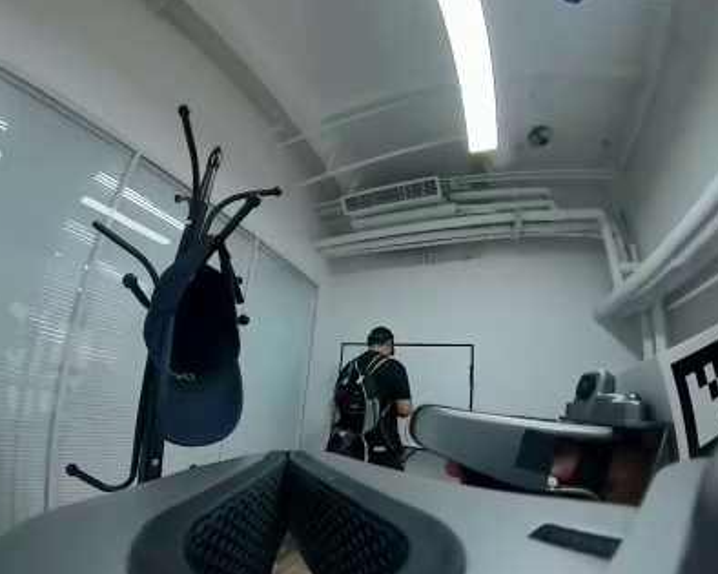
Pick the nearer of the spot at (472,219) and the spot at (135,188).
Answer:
The spot at (135,188).
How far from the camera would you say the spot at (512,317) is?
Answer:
262 centimeters.
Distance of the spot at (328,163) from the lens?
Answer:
254 centimeters.
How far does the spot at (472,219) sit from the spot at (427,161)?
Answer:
73 centimeters.
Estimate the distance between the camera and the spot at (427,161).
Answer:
274 centimeters.
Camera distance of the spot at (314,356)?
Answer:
292 centimeters.
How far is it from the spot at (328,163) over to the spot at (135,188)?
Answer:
176 centimeters.
